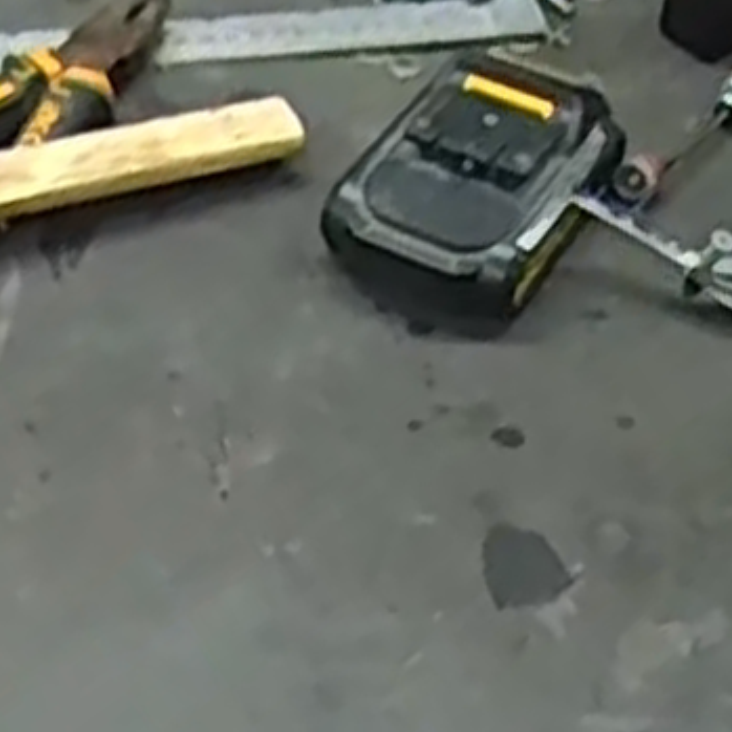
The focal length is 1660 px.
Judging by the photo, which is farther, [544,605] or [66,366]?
[66,366]

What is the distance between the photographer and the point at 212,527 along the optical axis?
504 millimetres

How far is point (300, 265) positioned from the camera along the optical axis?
0.595 m

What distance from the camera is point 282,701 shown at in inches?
18.38

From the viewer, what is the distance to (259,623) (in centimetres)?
48.4

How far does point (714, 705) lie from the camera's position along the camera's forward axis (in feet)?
1.538

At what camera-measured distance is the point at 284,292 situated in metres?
0.587

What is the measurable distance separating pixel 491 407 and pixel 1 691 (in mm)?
179

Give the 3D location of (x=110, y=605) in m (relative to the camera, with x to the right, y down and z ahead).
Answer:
(-0.074, 0.069, 0.481)

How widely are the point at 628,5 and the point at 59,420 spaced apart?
32.9cm

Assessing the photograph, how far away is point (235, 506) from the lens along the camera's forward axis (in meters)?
0.510

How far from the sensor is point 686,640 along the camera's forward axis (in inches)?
19.01

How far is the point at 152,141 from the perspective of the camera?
594 mm

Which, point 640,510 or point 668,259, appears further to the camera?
point 668,259

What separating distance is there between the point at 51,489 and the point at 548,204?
0.193 m

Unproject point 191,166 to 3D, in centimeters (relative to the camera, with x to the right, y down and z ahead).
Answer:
(-6.2, -7.1, 59.3)

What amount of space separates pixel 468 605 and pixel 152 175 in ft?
0.667

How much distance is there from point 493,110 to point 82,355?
0.552ft

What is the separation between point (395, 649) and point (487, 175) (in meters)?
0.178

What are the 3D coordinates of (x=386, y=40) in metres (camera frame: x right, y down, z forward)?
(0.009, -0.133, 0.681)
